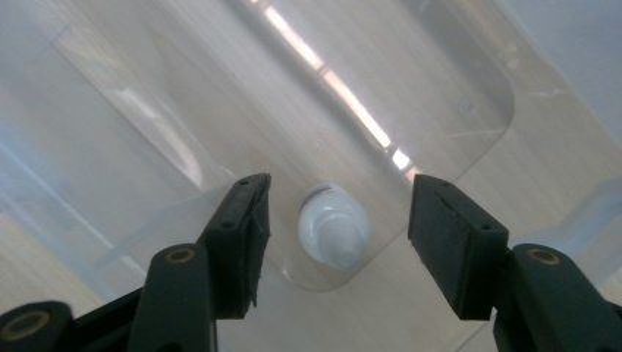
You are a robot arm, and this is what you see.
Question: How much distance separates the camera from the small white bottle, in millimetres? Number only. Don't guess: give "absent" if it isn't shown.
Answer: 132

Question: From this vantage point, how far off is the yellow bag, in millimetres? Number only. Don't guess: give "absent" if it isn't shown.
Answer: absent

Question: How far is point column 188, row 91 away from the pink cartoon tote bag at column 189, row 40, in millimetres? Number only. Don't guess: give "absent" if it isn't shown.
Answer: absent

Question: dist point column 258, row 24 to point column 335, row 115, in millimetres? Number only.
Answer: 66

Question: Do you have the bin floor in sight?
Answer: Yes

